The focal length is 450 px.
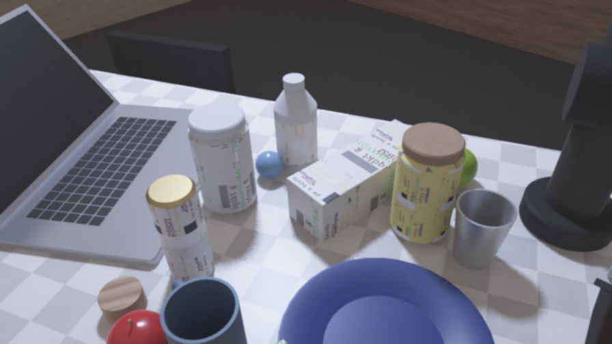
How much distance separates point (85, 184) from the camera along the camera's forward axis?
68.0cm

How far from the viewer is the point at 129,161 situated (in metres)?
0.72

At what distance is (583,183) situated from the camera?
1.749 feet

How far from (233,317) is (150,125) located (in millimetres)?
516

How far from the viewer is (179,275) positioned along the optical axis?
0.53 metres

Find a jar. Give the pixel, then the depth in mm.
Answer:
(427,181), 517 mm

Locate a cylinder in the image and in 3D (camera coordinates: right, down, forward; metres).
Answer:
(121,297), at (-0.203, 0.139, 0.502)

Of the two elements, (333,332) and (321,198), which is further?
(321,198)

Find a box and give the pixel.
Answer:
(346,183)

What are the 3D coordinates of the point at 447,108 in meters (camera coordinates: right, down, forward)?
(0.796, -0.361, 2.568)

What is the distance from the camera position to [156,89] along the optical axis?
934mm

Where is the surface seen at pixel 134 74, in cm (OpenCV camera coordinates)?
(-93.1, -53.0, 247.6)

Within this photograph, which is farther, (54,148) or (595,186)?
(54,148)

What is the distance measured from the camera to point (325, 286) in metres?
0.52

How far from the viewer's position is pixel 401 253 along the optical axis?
0.57 m

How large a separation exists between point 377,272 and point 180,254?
0.23 metres

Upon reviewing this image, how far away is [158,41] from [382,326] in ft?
7.00

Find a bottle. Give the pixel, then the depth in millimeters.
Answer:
[296,125], 654 millimeters

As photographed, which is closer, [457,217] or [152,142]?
[457,217]

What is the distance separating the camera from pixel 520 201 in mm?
643

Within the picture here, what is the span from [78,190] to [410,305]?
49.7cm
